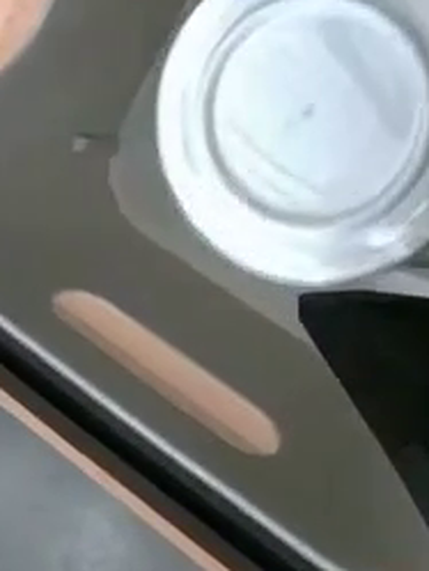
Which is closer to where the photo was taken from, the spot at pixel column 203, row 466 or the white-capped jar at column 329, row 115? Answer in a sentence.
The white-capped jar at column 329, row 115 is closer to the camera.
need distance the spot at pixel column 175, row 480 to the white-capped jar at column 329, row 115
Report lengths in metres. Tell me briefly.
About 0.156 m.
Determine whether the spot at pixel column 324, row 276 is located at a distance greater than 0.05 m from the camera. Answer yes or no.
yes
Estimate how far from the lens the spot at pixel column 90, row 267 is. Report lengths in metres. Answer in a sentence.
The spot at pixel column 90, row 267 sits about 0.187 m away.
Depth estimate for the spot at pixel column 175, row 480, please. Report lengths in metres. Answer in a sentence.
That's 0.226 m.
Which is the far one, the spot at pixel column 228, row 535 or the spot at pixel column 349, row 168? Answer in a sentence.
The spot at pixel column 228, row 535 is further.
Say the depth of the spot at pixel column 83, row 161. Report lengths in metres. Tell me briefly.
Maybe 0.208 m.
